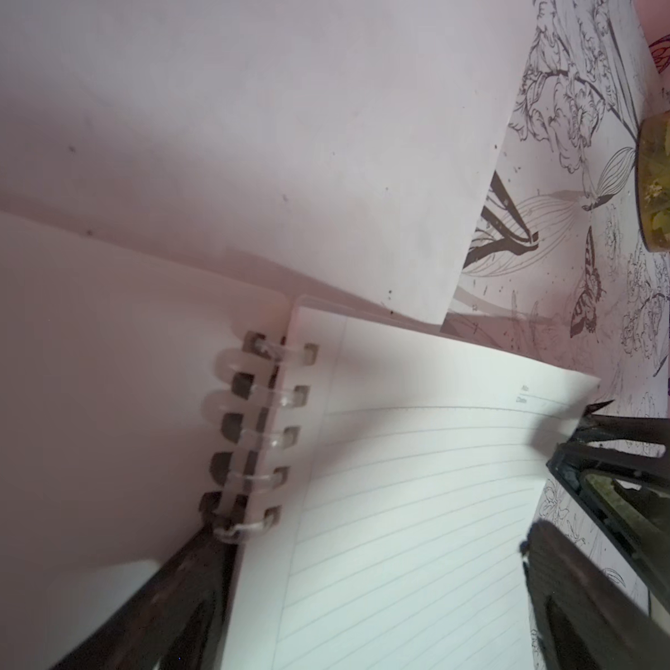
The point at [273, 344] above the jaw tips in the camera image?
yes
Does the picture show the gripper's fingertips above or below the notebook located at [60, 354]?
below
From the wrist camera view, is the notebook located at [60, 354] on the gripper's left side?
yes
